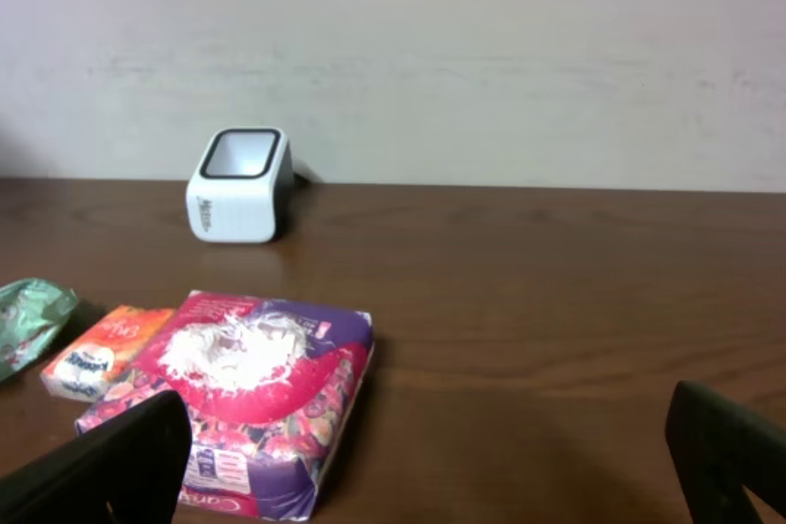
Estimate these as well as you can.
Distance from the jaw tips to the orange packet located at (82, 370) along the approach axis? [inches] 6.6 in
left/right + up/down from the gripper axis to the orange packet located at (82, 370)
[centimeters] left by 21.3 cm; down by 11.6 cm
